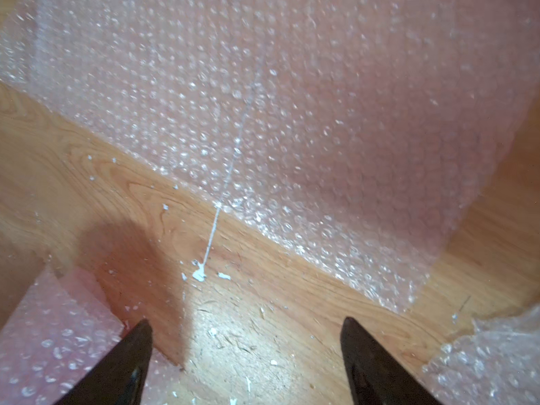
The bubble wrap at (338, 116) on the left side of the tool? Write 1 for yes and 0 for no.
0

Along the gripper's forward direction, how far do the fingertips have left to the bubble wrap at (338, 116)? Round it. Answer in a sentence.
The gripper's remaining advance to be level with the bubble wrap at (338, 116) is 4 inches.

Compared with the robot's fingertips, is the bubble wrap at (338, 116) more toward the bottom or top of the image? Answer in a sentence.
The bubble wrap at (338, 116) is closer to the top edge than the robot's fingertips.

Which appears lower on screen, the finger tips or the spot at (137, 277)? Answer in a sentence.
The finger tips are lower in the picture.

